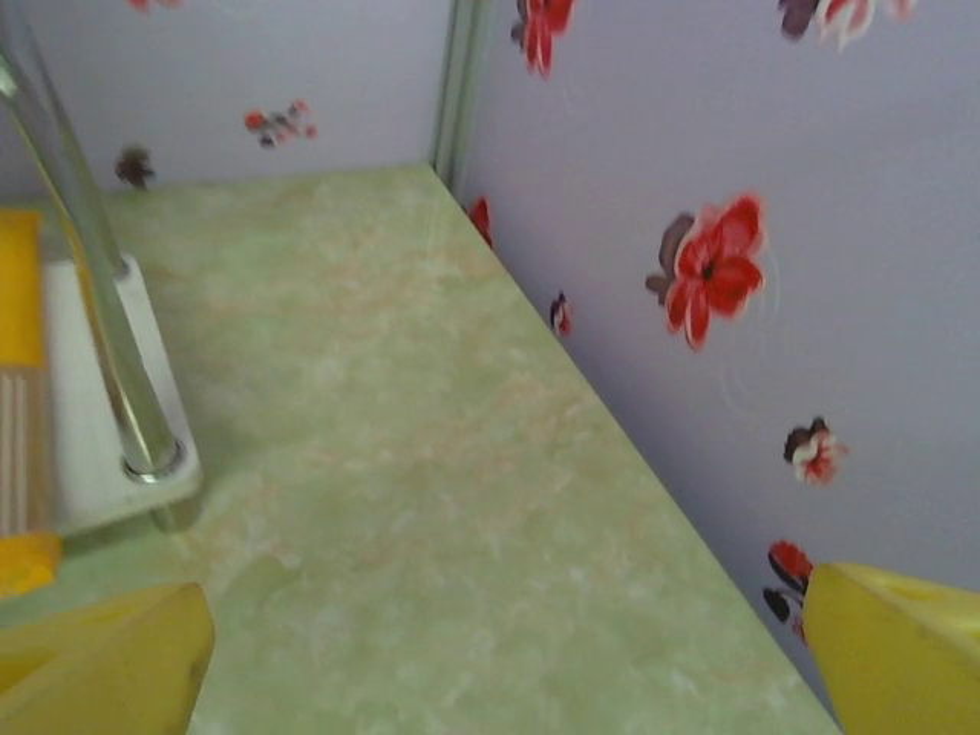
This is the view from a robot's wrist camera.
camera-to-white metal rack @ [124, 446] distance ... 11.7 inches.
